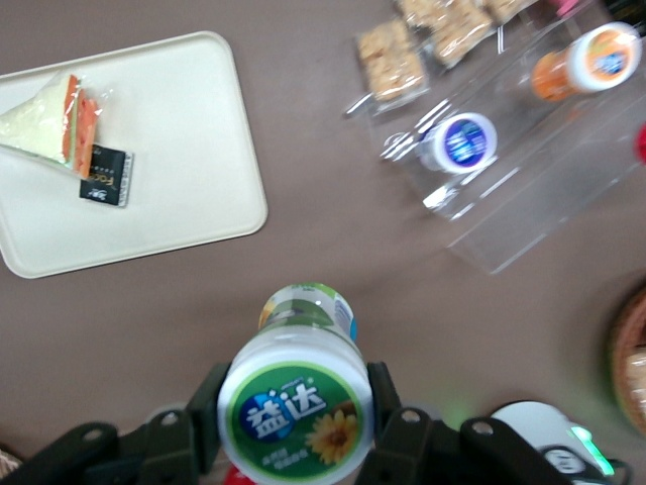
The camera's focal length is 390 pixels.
[request] Locate any gum and estimate the distance from the camera (metres). Answer in JSON.
[reply] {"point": [296, 405], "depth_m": 0.13}
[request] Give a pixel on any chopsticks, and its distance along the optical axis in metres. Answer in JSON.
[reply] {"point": null, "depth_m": null}
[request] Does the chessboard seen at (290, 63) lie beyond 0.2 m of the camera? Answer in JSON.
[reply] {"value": null}
